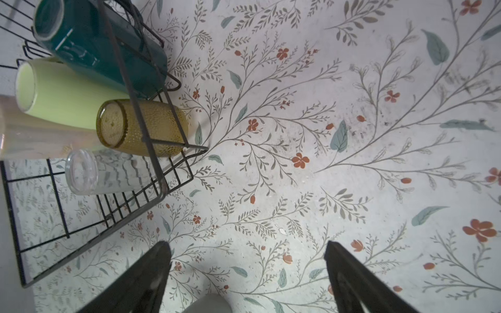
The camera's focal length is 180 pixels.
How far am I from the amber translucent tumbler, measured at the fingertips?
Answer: approx. 17.9 centimeters
